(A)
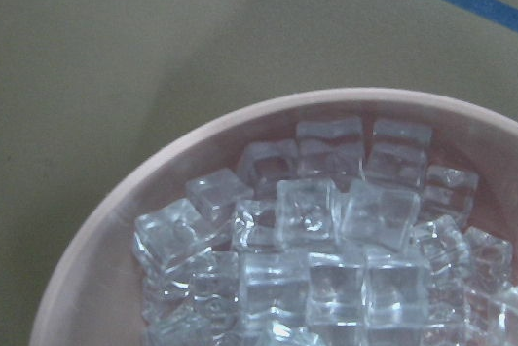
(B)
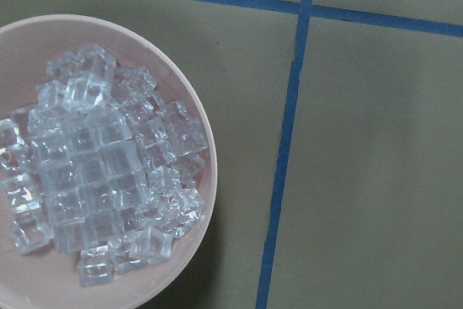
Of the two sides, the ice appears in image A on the right.
